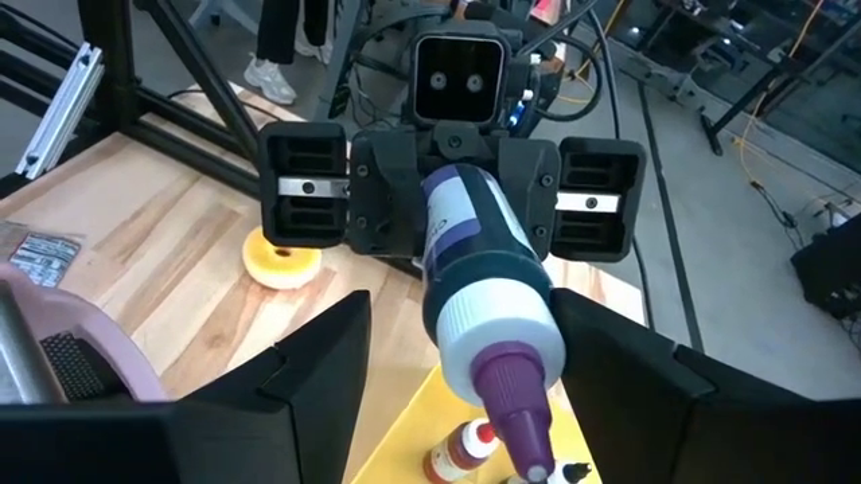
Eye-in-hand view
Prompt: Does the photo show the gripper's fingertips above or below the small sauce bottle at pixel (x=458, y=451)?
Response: above

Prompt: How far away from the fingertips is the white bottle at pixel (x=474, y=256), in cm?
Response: 1.5

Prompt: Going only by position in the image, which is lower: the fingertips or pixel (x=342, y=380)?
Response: pixel (x=342, y=380)

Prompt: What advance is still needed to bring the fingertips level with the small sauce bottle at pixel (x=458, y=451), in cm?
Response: 18.1

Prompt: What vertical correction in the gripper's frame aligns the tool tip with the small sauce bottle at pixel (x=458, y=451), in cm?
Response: down: 23.6

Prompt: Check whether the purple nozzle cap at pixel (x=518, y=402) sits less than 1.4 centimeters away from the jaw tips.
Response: no

